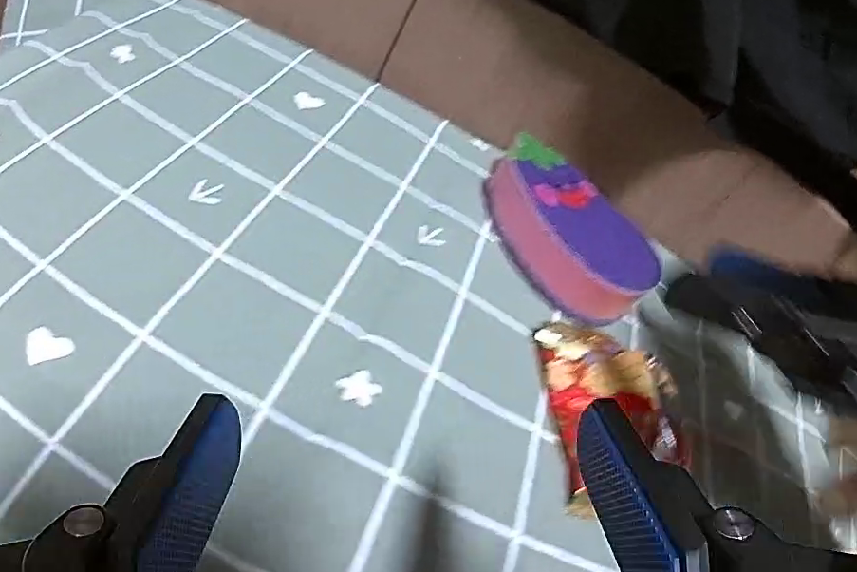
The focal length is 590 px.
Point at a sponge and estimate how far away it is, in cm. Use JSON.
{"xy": [567, 243], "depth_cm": 26.0}
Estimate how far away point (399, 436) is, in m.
0.189
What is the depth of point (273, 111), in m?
0.289
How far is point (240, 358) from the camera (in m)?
0.185
